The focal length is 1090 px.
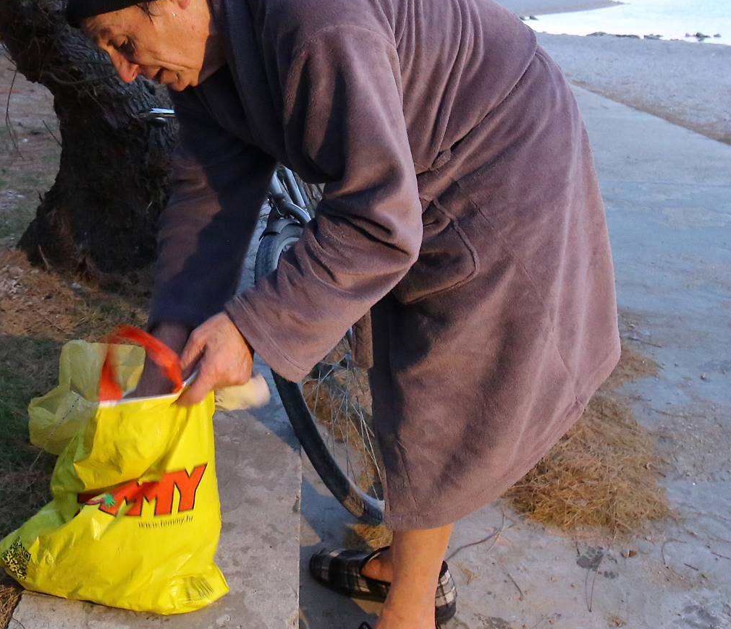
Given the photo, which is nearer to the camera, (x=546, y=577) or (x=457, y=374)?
(x=457, y=374)

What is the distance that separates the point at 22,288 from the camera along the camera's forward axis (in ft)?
14.2

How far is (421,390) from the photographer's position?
2.16 metres

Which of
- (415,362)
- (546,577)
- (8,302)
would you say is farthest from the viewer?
(8,302)

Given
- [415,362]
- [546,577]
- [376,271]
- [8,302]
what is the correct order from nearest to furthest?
[376,271] < [415,362] < [546,577] < [8,302]

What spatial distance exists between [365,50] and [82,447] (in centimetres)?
101

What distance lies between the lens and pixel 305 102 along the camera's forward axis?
1.80 meters

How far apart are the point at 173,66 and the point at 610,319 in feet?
3.47

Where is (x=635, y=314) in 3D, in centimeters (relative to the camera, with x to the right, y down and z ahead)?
(122, 0, 490)

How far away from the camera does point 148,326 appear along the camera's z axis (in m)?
2.30

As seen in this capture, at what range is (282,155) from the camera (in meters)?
2.05

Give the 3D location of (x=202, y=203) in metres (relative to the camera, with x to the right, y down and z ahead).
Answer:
(-0.35, -0.24, 2.38)

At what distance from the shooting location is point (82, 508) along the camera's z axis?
220 centimetres

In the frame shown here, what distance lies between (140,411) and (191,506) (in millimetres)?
243

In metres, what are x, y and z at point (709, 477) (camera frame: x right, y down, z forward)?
(1.10, 0.52, 3.50)

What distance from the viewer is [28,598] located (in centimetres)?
227

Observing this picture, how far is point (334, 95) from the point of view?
175 cm

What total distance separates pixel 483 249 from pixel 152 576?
0.90 m

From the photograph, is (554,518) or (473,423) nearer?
(473,423)

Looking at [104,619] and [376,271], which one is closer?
[376,271]

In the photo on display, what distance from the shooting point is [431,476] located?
222cm

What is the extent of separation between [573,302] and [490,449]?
33 cm

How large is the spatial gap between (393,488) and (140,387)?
0.54 metres
